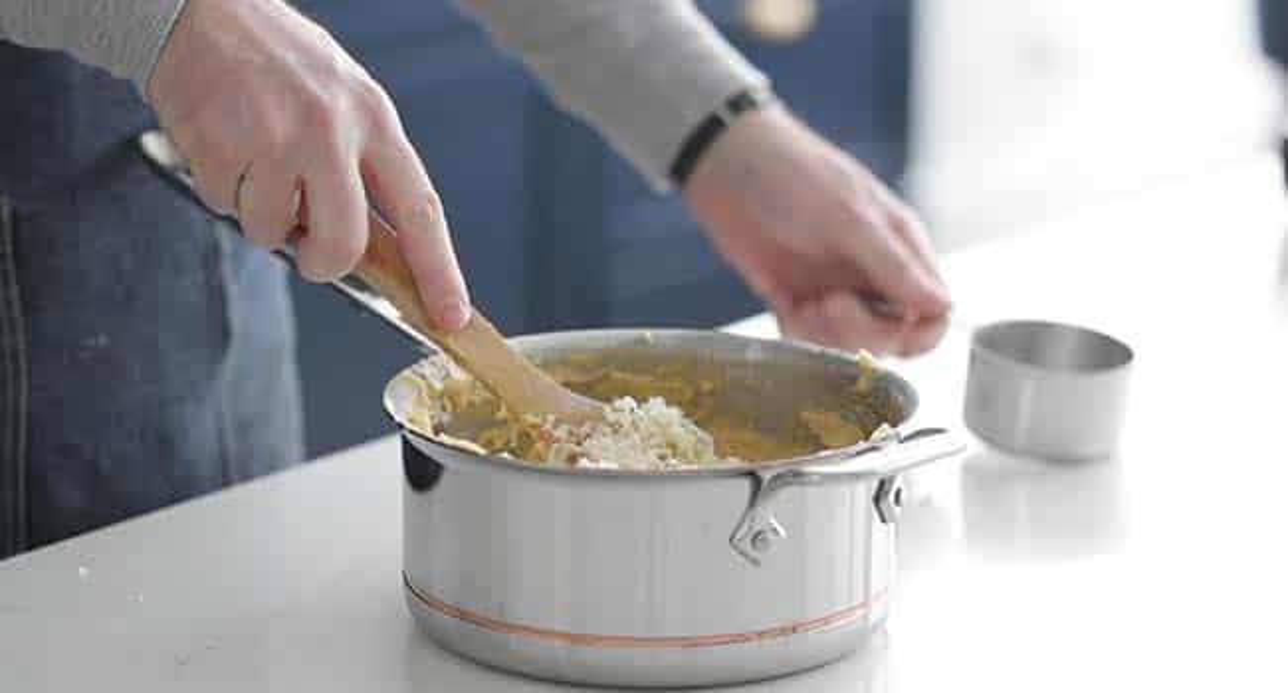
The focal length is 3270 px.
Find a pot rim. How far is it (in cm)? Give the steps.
Location: (656, 474)
Edges: (399, 430), (914, 402)
Size in pixels = √((914 - 399)² + (430 - 402)²) = 516 px
Real size ≈ 20.2 cm
Depth = focal length · real size / size in pixels = 3270 · 20.2 / 516 = 128.0 cm
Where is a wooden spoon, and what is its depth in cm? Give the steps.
Location: (470, 339)
Edges: (363, 254), (579, 422)
Size in pixels = √((579 - 363)² + (422 - 254)²) = 274 px
Real size ≈ 11.6 cm
Depth = focal length · real size / size in pixels = 3270 · 11.6 / 274 = 138.4 cm
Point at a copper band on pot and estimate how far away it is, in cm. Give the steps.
Location: (641, 640)
Edges: (407, 589), (866, 612)
Size in pixels = √((866 - 407)² + (612 - 589)²) = 460 px
Real size ≈ 18.5 cm
Depth = focal length · real size / size in pixels = 3270 · 18.5 / 460 = 131.5 cm
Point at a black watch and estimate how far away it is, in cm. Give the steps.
Location: (714, 131)
Edges: (670, 175), (765, 90)
Size in pixels = √((765 - 670)² + (175 - 90)²) = 127 px
Real size ≈ 6.8 cm
Depth = focal length · real size / size in pixels = 3270 · 6.8 / 127 = 175.1 cm
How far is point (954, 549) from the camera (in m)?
1.446
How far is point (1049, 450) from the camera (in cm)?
155.2
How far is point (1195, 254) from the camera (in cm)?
192.9
